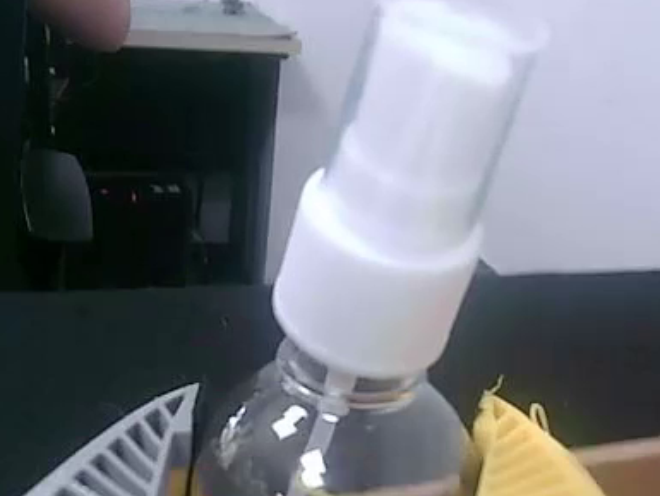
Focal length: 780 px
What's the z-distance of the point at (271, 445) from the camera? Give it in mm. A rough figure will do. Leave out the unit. 109
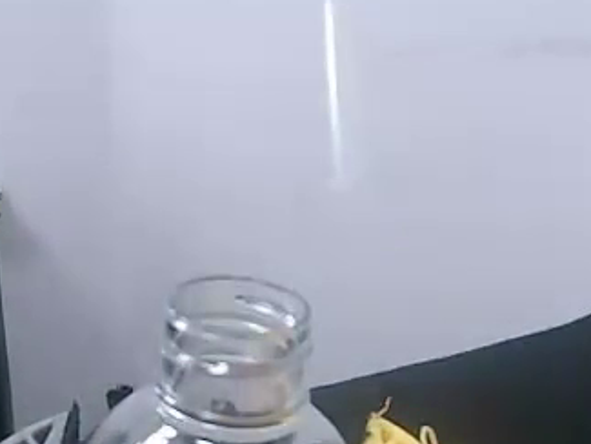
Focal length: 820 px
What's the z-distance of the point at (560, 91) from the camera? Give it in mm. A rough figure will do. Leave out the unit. 819
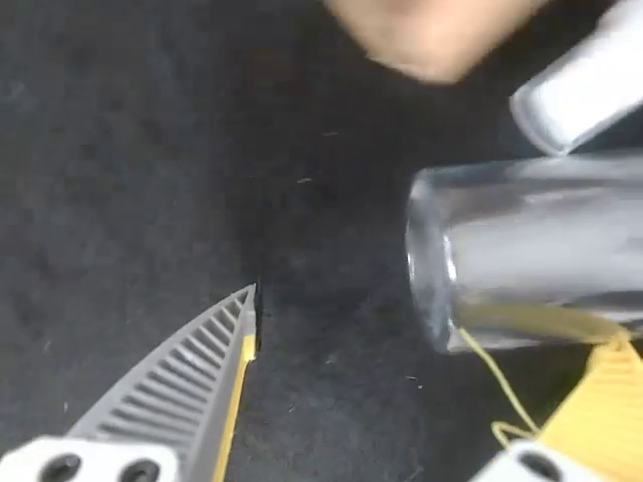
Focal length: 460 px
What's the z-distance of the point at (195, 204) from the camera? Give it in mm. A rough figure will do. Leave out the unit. 134
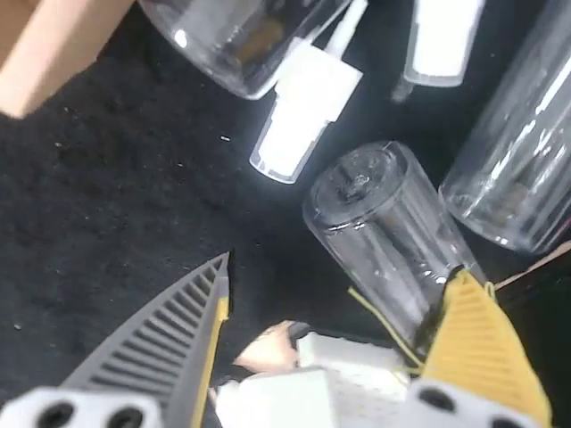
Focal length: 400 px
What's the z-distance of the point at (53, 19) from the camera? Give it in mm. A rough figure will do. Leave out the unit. 84
